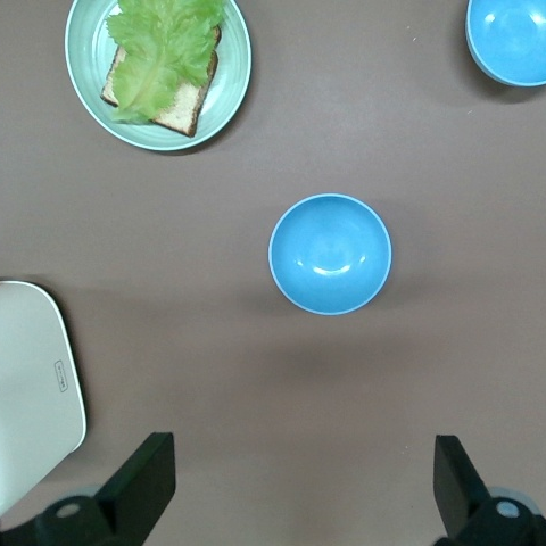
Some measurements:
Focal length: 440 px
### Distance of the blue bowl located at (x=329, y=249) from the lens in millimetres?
522

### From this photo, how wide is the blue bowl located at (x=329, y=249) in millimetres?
135

